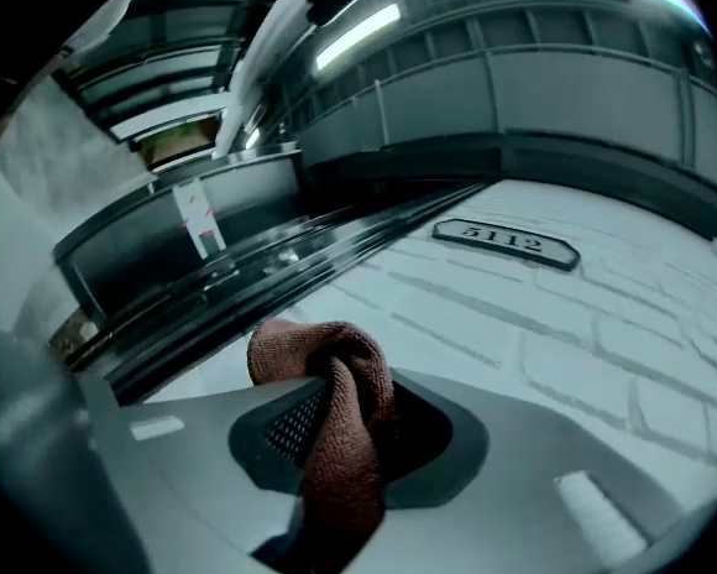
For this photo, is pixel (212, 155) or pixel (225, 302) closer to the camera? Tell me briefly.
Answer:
It's pixel (225, 302).
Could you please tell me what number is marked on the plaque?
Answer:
5112
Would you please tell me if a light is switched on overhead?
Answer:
Yes, a bright, long light is on overhead.
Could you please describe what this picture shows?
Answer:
A wide-angle view shows a reddish-brown cloth at a dark opening in a grey surface, with a white brick-patterned surface and a numbered plaque behind it.
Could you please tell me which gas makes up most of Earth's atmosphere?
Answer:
Nitrogen
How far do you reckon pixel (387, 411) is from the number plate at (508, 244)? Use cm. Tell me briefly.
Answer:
That's roughly 31.1 cm.
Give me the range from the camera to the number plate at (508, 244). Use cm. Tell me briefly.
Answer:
The camera is 24.8 cm from the number plate at (508, 244).
